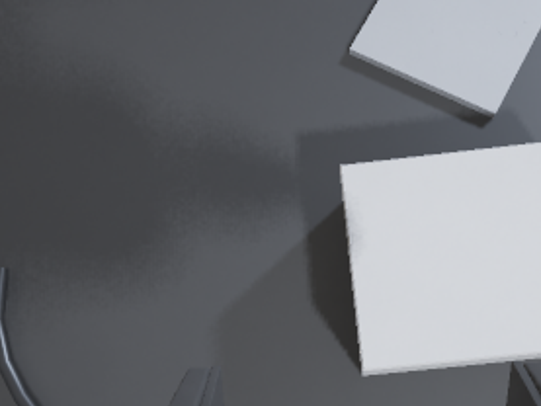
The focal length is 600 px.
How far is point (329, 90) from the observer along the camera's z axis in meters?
0.291

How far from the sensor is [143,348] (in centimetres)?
26.5

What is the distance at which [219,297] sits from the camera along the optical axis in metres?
0.267

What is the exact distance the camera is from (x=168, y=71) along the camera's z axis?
0.308 meters

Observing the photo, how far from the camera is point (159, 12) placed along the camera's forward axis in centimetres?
31.9

